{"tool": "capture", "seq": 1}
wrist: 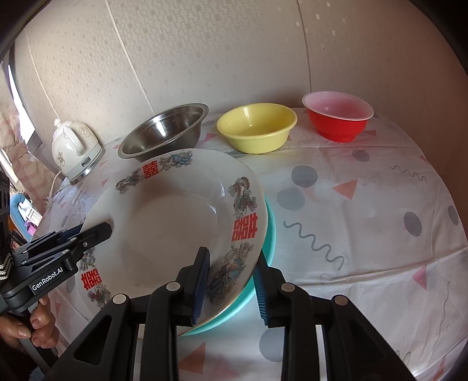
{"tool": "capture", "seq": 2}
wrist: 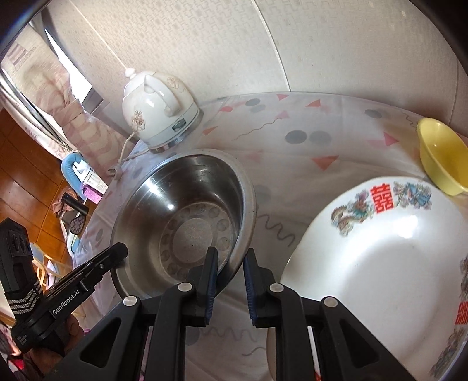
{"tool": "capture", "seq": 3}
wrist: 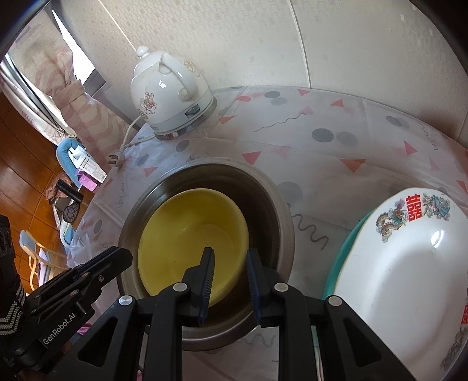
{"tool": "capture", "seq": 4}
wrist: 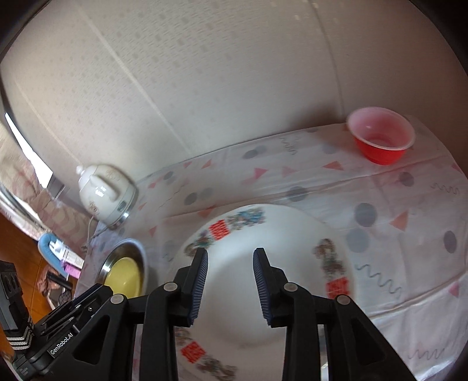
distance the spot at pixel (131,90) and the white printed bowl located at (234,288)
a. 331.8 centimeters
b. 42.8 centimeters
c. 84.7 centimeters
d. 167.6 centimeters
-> b.
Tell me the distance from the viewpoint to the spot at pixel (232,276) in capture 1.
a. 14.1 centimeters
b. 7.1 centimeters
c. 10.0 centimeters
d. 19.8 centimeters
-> c.
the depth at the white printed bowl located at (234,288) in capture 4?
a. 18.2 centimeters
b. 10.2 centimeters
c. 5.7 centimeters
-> a.
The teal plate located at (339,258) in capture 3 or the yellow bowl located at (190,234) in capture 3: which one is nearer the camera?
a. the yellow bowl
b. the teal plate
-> b.
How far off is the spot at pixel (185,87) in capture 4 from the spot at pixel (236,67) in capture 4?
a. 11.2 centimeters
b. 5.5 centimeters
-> a.
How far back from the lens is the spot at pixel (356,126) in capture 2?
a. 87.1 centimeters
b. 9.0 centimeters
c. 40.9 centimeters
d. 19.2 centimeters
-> d.
